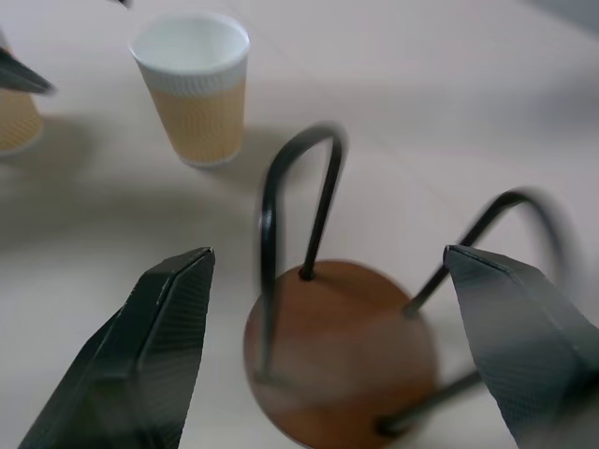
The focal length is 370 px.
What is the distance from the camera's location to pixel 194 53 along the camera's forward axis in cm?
25.3

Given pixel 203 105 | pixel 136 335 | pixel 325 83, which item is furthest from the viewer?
pixel 325 83

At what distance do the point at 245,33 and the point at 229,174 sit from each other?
0.324ft

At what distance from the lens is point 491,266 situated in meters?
0.081

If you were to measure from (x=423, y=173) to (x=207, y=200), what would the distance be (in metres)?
0.170

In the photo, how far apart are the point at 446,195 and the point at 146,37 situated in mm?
237

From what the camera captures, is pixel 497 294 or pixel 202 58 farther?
pixel 202 58

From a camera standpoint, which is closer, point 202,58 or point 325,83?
point 202,58

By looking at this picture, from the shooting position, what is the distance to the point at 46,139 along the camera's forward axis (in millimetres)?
290

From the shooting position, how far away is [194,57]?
0.254 metres

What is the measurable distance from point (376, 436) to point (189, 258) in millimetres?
128

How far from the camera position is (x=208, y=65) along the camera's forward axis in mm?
261

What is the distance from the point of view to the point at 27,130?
0.910 feet

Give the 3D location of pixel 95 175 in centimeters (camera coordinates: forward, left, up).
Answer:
(27.4, 14.9, 3.7)

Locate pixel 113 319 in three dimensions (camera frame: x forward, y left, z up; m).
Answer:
(0.066, 0.033, -0.017)

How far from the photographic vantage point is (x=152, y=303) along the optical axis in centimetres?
6.8

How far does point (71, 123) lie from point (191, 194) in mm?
129

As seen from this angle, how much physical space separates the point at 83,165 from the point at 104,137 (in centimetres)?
3.2

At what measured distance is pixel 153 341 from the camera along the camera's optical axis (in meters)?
0.063

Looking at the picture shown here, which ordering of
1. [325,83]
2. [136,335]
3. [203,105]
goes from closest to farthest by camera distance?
[136,335] → [203,105] → [325,83]

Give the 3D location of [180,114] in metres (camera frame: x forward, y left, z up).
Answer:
(0.247, 0.078, 0.074)

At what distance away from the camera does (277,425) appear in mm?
157
